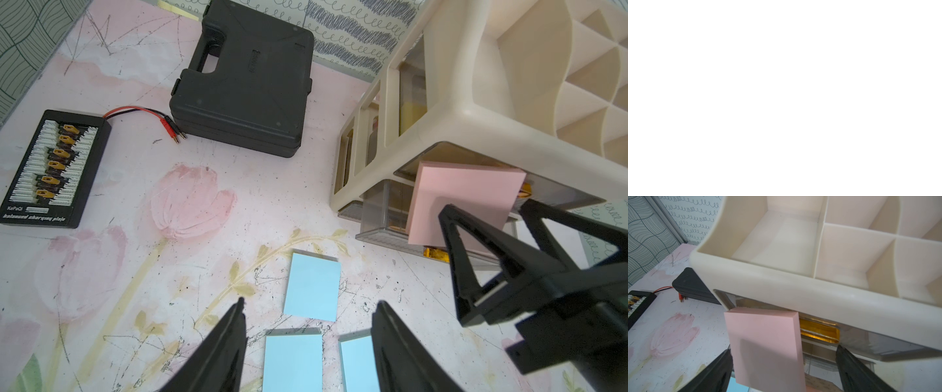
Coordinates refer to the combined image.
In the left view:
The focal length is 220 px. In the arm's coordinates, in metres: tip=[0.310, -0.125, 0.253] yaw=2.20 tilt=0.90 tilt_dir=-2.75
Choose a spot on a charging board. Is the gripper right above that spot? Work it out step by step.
Charging board: pixel (51, 166)
Going straight down, the gripper lands at: (261, 298)
Gap right in the image ≈ -0.270 m
Gap up in the image ≈ 0.142 m
Image right, in the arm's axes = (cos(yaw), sin(yaw)) = (cos(2.20), sin(2.20)) = (-0.589, 0.808)
Image up, in the arm's axes = (-sin(yaw), cos(yaw)) = (-0.808, -0.589)
Move = gap right × image right + gap up × image up = -0.270 × (-0.589, 0.808) + 0.142 × (-0.808, -0.589) = (0.044, -0.302) m
Goal = tip + move = (0.310, -0.125) + (0.044, -0.302) = (0.354, -0.427) m
Distance to move = √(0.044² + (-0.302)²) = 0.305 m
Lined up (within 0.02 m)? 0.305 ≥ 0.02, so no
